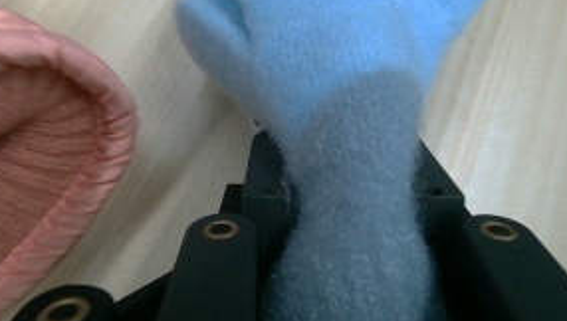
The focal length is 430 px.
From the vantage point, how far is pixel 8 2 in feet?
0.462

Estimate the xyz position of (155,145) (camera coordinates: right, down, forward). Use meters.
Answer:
(-0.039, -0.005, 0.131)

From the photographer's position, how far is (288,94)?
3.54 inches

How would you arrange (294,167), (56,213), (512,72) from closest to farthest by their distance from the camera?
(294,167)
(56,213)
(512,72)

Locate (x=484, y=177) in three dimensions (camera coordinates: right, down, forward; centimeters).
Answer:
(6.6, 0.5, 13.9)

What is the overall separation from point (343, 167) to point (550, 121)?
0.351 ft

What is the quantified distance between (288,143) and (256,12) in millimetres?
31

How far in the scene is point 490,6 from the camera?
6.28 inches

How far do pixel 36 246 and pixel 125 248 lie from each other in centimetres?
2.2

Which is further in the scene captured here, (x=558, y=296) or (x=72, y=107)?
(x=72, y=107)

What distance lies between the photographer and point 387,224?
75 millimetres

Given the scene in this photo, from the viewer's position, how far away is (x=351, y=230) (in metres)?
0.074

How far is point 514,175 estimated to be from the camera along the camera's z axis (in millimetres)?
140

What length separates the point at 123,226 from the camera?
12.4 centimetres

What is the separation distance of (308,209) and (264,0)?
1.87 inches

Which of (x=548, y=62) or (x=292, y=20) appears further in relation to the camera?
(x=548, y=62)

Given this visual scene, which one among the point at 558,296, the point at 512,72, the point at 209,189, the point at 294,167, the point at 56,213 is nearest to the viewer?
the point at 558,296

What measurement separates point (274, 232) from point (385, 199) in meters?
0.021

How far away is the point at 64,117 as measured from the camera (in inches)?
3.83

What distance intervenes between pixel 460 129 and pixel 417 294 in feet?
0.291

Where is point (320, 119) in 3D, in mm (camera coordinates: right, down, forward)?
(7, -8, 86)

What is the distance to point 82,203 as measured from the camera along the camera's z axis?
0.108m

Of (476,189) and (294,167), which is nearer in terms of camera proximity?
(294,167)
